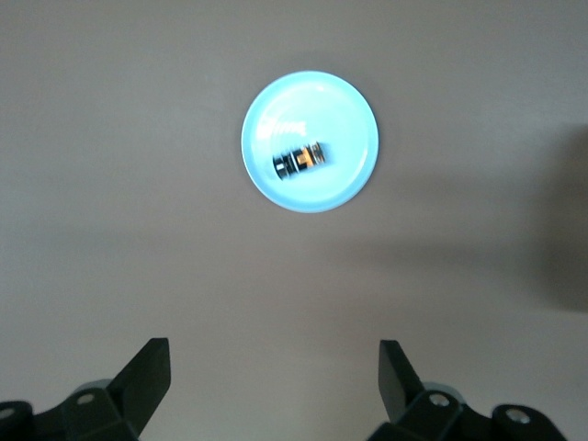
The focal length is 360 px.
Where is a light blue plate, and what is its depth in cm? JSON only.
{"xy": [307, 107], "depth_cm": 48.1}
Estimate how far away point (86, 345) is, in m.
0.61
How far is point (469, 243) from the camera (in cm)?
50.0
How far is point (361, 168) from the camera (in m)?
0.48
